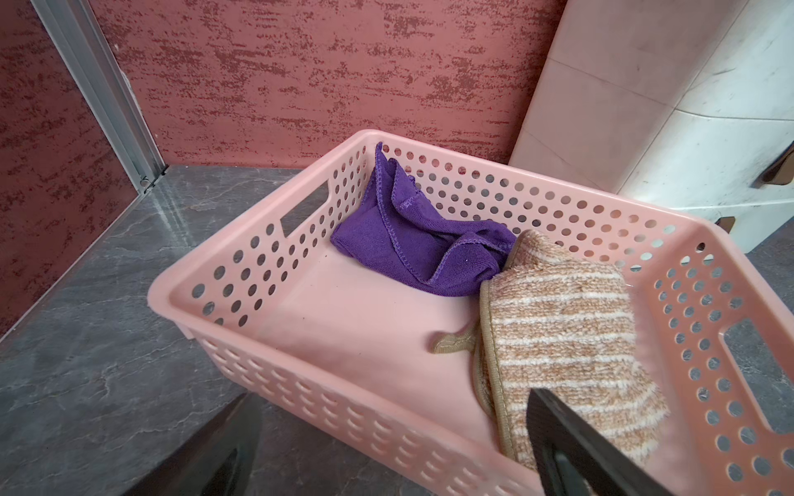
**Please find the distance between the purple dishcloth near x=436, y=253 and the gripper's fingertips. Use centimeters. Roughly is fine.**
Roughly 18 cm.

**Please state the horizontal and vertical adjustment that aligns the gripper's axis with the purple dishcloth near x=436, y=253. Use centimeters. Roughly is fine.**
4 cm right, 4 cm down.

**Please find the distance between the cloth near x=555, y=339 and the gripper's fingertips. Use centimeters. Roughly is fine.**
Roughly 14 cm.

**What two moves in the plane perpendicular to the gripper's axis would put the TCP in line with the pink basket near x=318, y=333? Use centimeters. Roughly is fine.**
6 cm left, 7 cm down.

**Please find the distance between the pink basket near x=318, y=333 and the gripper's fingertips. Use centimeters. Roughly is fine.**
Roughly 14 cm.

